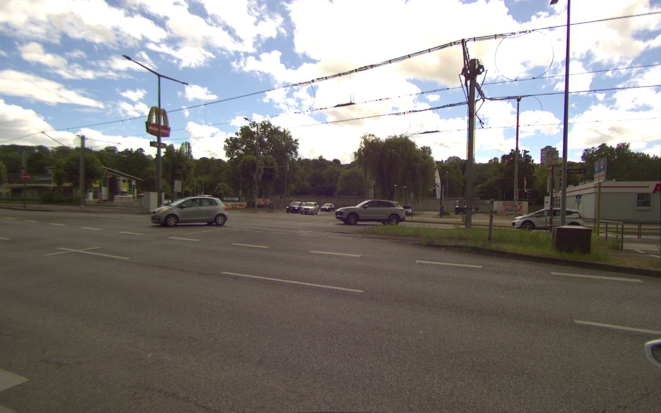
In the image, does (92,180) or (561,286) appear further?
(92,180)

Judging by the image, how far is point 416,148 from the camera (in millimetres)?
67698

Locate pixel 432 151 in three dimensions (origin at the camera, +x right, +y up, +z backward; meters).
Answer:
(19.78, 11.05, -67.58)

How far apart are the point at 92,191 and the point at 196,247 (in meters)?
75.2

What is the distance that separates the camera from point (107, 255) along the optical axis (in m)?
8.25

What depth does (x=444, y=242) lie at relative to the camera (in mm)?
10811

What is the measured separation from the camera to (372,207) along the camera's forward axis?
23052 millimetres

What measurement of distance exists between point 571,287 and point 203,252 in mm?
8251

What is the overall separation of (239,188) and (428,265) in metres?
53.4

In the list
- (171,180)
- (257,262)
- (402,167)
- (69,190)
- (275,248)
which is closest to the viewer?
(257,262)

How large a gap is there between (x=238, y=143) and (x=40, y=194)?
123ft

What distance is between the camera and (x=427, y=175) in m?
59.8

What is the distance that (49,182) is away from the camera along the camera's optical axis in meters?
73.7

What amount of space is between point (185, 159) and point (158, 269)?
50.9 metres

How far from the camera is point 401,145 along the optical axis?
59.3 m

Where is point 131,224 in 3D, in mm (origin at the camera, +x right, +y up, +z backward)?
(-9889, -715, -16614)

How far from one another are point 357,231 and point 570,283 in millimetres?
9506

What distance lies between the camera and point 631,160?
71206 millimetres

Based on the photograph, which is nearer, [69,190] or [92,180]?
[92,180]

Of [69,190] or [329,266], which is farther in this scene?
[69,190]

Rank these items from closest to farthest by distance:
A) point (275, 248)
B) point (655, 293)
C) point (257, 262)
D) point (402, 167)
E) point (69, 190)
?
1. point (655, 293)
2. point (257, 262)
3. point (275, 248)
4. point (402, 167)
5. point (69, 190)

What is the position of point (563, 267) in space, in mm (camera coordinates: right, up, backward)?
(5279, -1289, -7784)

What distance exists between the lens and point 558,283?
6347 millimetres
